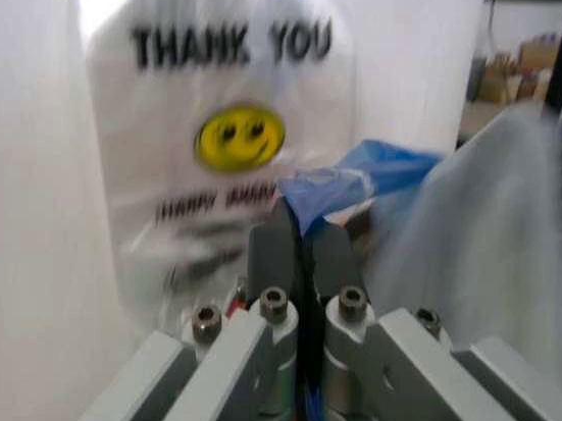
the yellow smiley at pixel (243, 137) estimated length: 4 inches.
